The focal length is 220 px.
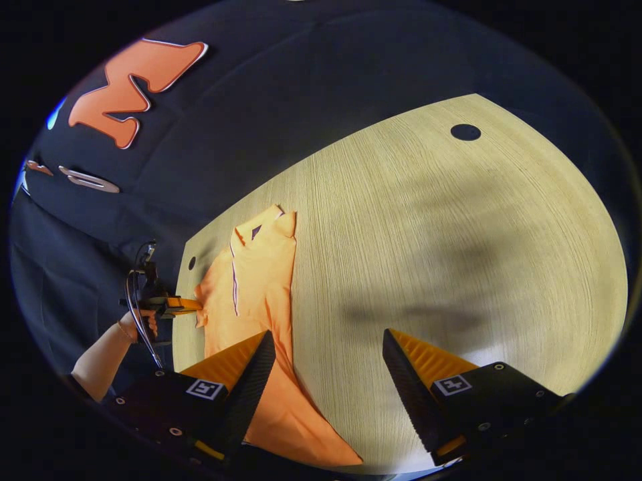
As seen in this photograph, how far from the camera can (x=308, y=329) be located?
0.275 meters

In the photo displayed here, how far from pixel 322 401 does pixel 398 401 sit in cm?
10.4

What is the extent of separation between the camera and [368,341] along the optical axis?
0.724 feet

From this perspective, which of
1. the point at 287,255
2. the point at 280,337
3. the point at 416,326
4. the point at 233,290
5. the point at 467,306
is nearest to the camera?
the point at 467,306

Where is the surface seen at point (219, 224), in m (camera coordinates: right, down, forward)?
(-0.316, -0.057, 0.611)

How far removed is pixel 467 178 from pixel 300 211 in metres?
0.294

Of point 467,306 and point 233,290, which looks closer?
point 467,306

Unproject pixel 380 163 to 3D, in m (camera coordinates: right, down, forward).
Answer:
(0.101, -0.151, 0.337)

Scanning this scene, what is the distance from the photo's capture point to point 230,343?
1.102ft

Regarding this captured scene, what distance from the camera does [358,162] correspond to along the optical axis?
1.209ft

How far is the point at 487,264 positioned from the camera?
7.06 inches

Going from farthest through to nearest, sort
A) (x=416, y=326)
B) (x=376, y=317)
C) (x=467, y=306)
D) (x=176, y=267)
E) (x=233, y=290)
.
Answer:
1. (x=176, y=267)
2. (x=233, y=290)
3. (x=376, y=317)
4. (x=416, y=326)
5. (x=467, y=306)

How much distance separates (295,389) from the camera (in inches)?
8.96

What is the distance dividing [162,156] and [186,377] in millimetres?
531

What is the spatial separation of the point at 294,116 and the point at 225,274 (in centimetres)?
41.3

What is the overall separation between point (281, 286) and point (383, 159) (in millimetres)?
296

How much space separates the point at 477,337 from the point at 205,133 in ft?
1.887

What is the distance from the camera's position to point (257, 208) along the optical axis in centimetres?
50.5

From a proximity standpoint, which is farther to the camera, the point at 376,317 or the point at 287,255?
the point at 287,255

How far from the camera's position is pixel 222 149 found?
403mm

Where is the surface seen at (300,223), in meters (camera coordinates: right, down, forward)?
(-0.037, -0.035, 0.384)

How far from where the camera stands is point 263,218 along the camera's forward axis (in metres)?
0.440

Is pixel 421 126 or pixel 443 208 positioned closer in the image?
pixel 443 208
